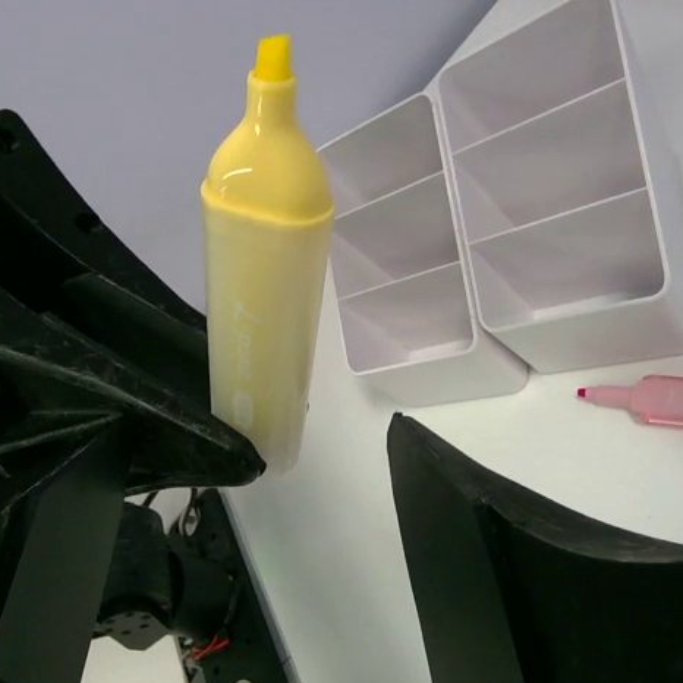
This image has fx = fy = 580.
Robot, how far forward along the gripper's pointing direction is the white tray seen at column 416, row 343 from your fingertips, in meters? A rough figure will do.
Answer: 0.19 meters
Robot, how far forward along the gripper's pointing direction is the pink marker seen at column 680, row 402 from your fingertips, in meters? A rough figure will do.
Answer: 0.09 meters
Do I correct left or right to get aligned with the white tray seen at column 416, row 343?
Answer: Right
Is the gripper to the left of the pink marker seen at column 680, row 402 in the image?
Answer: Yes
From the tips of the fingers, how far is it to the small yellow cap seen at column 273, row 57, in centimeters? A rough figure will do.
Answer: 9 centimeters
